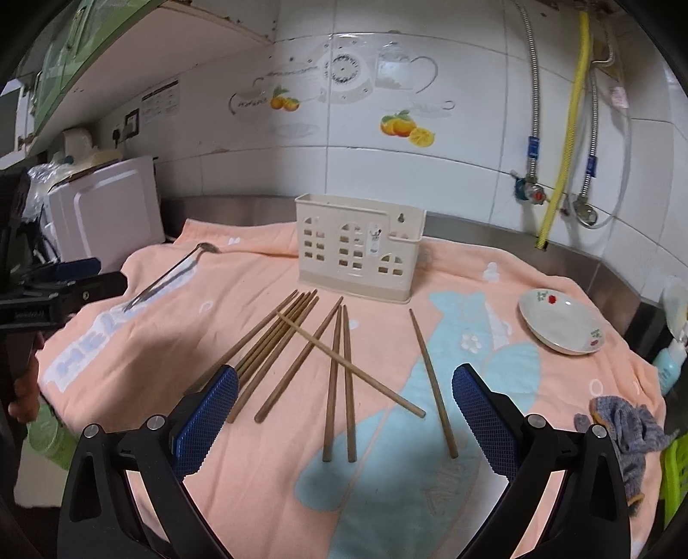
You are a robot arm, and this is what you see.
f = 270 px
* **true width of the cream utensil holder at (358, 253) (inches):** 7.4
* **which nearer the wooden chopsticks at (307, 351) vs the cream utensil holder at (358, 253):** wooden chopsticks
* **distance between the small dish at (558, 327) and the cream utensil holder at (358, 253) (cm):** 37.4
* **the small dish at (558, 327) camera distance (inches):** 13.6
